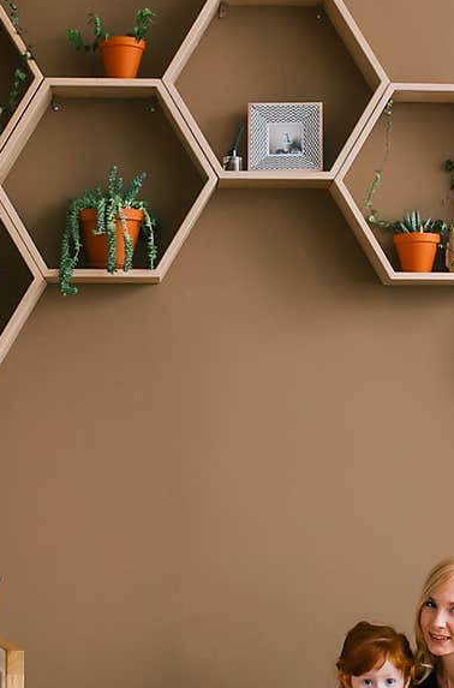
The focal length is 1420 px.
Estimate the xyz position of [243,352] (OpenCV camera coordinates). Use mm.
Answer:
(44, 24, 3890)

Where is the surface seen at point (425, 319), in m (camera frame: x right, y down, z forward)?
(0.55, -0.07, 3.93)

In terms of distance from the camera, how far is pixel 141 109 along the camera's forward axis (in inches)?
155

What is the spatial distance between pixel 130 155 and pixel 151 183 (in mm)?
95

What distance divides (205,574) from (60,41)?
1493 millimetres

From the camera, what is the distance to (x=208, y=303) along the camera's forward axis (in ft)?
12.7

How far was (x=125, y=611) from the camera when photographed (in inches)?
150

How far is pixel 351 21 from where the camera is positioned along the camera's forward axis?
379 cm

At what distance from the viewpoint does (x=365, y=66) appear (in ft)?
12.7

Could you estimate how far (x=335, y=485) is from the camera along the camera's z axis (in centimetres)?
388

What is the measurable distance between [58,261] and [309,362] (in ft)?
2.40

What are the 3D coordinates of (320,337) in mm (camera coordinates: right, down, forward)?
(255, -15, 3906)

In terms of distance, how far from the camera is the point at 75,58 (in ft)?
12.8

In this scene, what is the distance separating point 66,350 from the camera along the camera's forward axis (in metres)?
3.85

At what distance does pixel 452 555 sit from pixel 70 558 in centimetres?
105

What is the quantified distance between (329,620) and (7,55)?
176 centimetres

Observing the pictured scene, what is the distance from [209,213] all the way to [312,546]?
95 cm

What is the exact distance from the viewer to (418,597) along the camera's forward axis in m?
3.85
